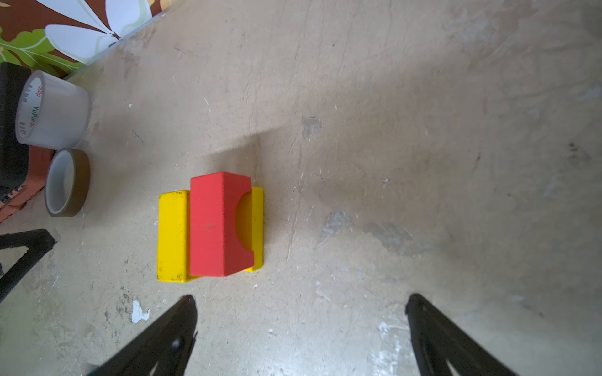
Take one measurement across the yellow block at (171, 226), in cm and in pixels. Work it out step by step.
True size ~ 5.8 cm
Edges: (168, 193), (178, 282)
Size in the image = sqrt((178 - 168)**2 + (282 - 193)**2) = 90 px
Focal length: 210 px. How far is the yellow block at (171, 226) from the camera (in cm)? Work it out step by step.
Distance from the camera = focal length * true size / size in the image = 210 * 5.8 / 90 = 13.5 cm
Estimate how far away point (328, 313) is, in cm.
14.1
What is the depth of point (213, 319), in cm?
18.0
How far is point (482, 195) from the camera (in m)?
0.12
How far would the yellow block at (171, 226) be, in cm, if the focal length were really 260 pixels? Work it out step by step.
Distance from the camera = focal length * true size / size in the image = 260 * 5.8 / 90 = 16.8 cm
